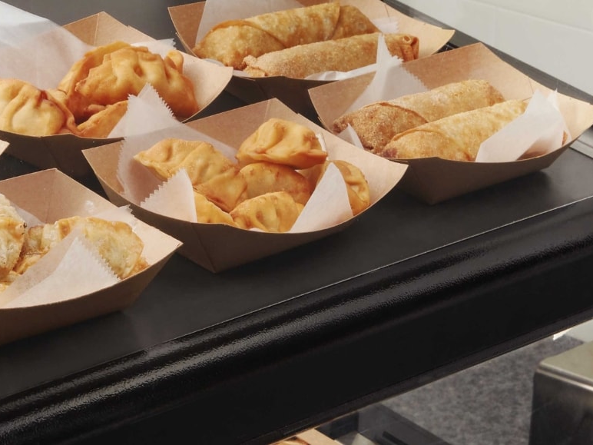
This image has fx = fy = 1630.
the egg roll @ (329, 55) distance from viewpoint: 0.94 m.
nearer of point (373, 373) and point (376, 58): Point (373, 373).
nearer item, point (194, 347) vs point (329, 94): Point (194, 347).
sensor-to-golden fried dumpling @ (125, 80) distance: 0.87 m.
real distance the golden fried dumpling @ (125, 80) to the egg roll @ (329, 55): 0.14 m.
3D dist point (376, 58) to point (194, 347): 0.30 m.
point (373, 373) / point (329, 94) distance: 0.19 m.
